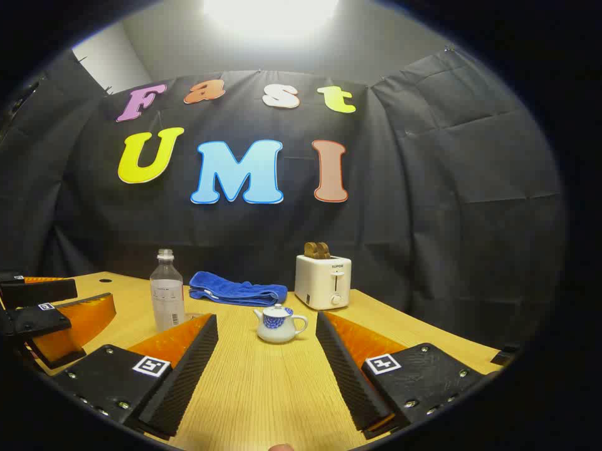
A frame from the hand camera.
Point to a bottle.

(167, 290)

